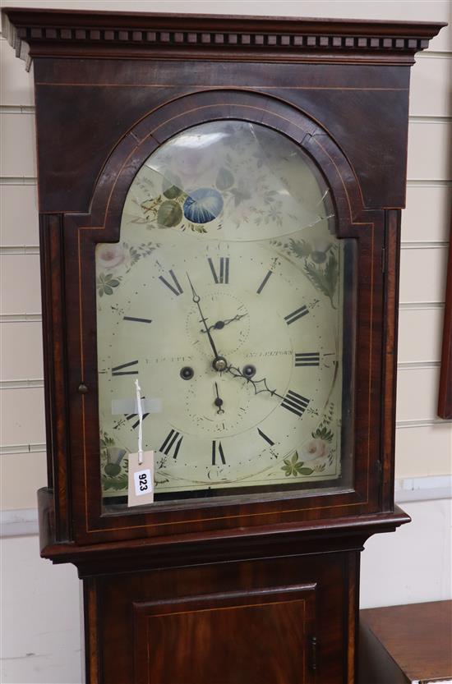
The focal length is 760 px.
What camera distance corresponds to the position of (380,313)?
3.78 feet

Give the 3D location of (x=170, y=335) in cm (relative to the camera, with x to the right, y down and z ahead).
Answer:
(-8, -1, 112)

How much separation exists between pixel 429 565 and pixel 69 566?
0.79 metres

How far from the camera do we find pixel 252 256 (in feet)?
3.72

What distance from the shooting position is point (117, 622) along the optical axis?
1.17 meters

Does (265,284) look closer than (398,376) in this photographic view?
Yes

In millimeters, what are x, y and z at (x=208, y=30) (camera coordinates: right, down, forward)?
(-24, -422, 1024)

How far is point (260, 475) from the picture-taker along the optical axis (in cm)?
117

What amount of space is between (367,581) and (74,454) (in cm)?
88

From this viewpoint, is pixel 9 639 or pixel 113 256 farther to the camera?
pixel 9 639

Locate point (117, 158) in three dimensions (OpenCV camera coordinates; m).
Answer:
(-0.15, -0.25, 1.04)

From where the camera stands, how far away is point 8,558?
4.88 ft

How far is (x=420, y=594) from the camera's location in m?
1.70

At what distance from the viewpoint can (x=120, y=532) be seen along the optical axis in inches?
43.3

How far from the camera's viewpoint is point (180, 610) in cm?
118

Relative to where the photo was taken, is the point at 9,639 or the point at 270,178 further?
the point at 9,639

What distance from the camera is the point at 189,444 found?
115 cm

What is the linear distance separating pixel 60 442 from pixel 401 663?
0.80m

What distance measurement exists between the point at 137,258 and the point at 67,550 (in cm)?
43

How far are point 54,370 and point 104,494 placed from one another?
0.20m

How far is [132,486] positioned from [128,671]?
0.31 metres
